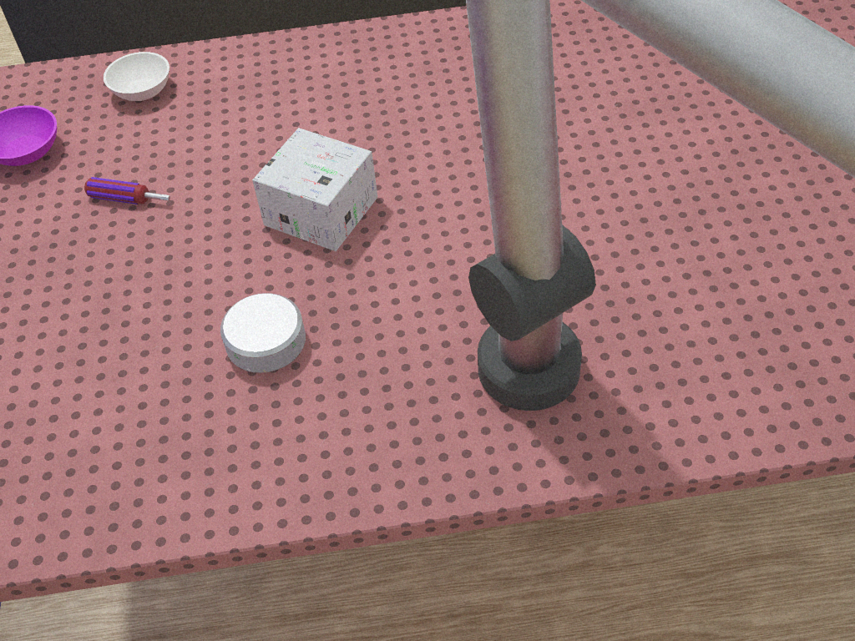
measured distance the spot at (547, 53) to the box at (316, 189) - 42.9 centimetres.
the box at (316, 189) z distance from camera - 113.8 centimetres.
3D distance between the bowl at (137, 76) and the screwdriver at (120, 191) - 23.9 centimetres.
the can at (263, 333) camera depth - 106.3 centimetres.
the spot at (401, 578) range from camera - 181.7 centimetres.
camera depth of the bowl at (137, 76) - 139.2 centimetres.
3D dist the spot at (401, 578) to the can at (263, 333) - 88.1 centimetres.
